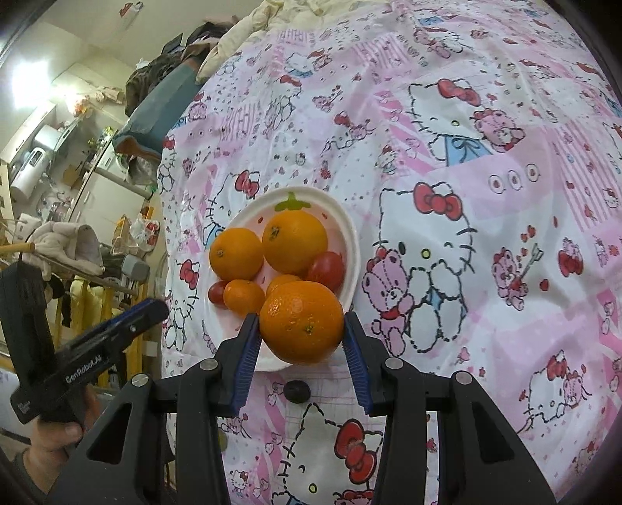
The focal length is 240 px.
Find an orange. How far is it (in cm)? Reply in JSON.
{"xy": [301, 321], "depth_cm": 10.3}
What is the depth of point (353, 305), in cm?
18.8
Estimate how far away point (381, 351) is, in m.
0.087
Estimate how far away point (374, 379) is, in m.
0.072
